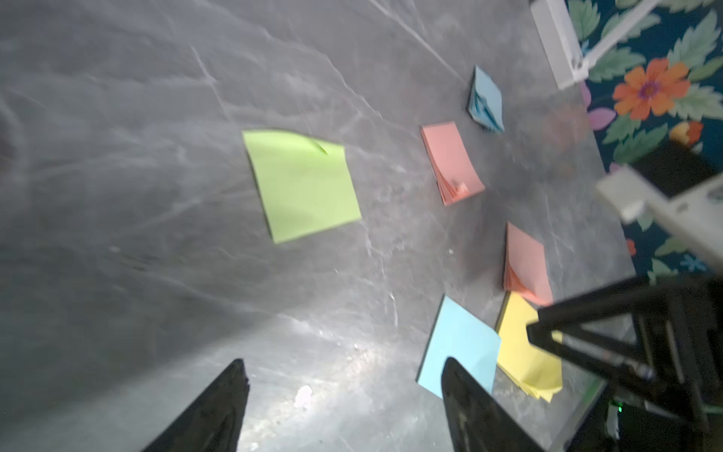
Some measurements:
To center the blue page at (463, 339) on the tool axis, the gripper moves 4 inches right and 4 inches down.
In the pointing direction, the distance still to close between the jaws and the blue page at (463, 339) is 4 inches.
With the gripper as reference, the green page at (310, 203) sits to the left.
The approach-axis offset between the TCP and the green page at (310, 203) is 5 inches.
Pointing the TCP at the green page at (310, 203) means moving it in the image up.
